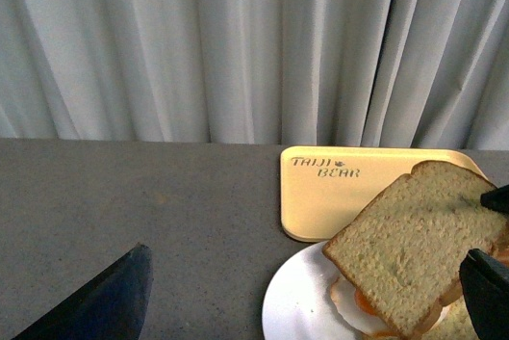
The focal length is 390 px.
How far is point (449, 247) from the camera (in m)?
0.286
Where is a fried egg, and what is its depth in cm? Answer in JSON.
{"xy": [353, 307], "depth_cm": 35.4}
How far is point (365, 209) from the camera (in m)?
0.327
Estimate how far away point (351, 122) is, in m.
0.648
